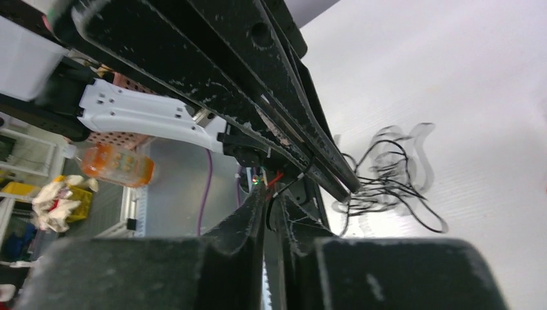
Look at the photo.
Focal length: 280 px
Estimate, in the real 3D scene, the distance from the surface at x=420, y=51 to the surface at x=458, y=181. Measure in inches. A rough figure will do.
8
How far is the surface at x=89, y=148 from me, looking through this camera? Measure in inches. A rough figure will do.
25
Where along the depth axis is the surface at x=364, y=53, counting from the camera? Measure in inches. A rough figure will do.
19
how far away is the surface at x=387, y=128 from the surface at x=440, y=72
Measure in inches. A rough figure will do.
4
